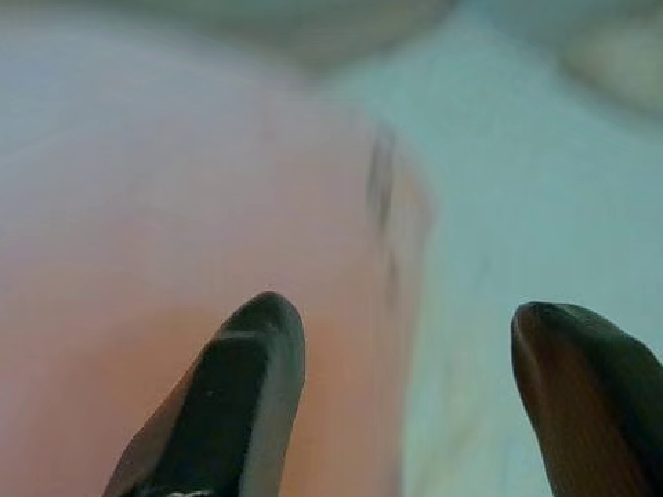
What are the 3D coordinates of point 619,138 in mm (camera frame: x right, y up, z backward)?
(391, 149, -750)

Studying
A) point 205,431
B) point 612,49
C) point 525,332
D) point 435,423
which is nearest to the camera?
point 205,431

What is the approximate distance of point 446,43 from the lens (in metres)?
0.850

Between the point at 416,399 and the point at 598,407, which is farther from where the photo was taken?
the point at 416,399

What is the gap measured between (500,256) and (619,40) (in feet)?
2.048

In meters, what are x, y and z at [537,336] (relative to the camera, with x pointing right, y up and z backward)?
(0.034, -0.015, -0.092)

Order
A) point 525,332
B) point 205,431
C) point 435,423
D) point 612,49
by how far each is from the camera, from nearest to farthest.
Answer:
point 205,431 → point 525,332 → point 435,423 → point 612,49

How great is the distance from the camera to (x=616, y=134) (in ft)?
2.476

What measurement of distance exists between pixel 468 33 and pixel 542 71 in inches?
5.17

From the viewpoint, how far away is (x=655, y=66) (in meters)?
0.833

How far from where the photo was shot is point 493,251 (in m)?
0.423

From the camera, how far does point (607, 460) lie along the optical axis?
6.5 cm

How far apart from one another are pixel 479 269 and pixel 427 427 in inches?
6.12

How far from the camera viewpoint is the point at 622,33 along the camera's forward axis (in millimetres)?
858

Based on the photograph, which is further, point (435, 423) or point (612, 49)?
point (612, 49)

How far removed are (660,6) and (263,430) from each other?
105.9 cm

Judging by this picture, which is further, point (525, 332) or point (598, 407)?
point (525, 332)

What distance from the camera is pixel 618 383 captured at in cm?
6.9

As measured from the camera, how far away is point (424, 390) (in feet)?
0.947

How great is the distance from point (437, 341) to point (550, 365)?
236 millimetres

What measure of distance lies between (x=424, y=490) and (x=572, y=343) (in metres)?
0.191

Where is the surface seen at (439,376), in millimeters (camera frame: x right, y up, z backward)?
(58, -69, -298)

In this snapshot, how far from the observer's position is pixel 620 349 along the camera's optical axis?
7.6cm
